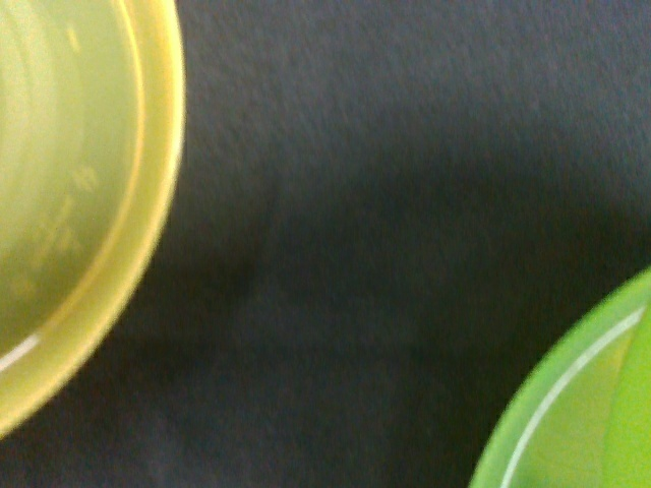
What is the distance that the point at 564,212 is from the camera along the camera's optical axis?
154 mm

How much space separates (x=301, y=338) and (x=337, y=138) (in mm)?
51

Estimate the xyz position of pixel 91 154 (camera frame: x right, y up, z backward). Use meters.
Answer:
(-0.058, 0.022, -0.153)

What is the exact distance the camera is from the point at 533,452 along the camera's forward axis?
14.4 cm

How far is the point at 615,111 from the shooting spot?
0.504 ft

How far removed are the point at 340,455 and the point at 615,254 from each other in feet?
0.276

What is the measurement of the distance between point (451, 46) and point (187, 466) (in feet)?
0.404

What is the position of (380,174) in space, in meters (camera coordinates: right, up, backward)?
(0.014, 0.018, -0.155)

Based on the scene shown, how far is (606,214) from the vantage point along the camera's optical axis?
15.3 cm

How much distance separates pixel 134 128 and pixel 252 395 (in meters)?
0.072

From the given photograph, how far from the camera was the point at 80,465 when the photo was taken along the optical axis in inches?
6.11

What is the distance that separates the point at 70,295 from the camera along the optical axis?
0.150 m

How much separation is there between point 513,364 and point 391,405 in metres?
0.032

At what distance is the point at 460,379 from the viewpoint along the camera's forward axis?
0.505 ft

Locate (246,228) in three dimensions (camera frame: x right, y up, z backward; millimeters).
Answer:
(-20, 4, -155)

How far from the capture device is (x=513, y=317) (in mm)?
154

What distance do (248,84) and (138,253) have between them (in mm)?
51

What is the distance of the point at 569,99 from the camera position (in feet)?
0.504
